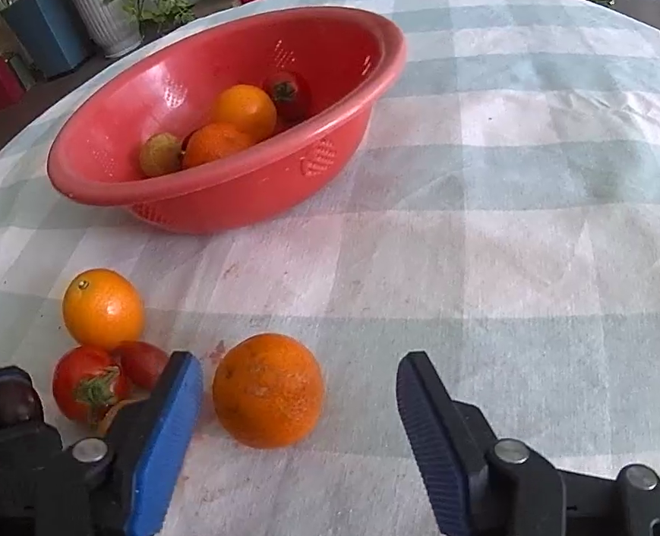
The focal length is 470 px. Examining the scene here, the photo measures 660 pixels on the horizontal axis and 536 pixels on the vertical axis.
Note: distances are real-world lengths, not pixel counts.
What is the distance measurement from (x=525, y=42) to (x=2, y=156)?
0.499 meters

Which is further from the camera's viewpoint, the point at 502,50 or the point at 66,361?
the point at 502,50

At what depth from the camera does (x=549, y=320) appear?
0.158 meters

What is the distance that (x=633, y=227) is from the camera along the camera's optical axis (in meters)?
0.171

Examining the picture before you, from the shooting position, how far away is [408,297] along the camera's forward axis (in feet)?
0.590

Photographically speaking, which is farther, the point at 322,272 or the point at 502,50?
the point at 502,50

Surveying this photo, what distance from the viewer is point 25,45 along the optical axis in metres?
1.994

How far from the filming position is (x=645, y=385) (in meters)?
0.131

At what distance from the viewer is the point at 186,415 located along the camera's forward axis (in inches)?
3.98

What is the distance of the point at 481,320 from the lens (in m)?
0.165

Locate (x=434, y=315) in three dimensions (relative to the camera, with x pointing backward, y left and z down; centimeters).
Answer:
(-17.2, -3.9, 1.8)

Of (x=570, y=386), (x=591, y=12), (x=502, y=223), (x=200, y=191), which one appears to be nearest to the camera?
(x=570, y=386)

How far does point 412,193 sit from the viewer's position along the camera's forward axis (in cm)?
21.5

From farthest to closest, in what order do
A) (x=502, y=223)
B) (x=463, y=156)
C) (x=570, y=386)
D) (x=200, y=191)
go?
(x=463, y=156) → (x=502, y=223) → (x=200, y=191) → (x=570, y=386)

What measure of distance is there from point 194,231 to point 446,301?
119mm

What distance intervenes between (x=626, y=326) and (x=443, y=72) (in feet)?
0.687

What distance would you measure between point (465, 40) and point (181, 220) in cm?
25.7

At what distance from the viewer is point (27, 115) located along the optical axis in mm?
1952

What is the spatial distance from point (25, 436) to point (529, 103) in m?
0.294

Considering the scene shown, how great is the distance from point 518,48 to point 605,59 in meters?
0.066

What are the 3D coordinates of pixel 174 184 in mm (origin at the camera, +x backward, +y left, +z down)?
(-158, 55, -30)

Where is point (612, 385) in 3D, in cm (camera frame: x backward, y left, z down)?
(-13.5, -9.7, 4.1)

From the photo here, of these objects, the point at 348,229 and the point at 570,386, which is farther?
the point at 348,229
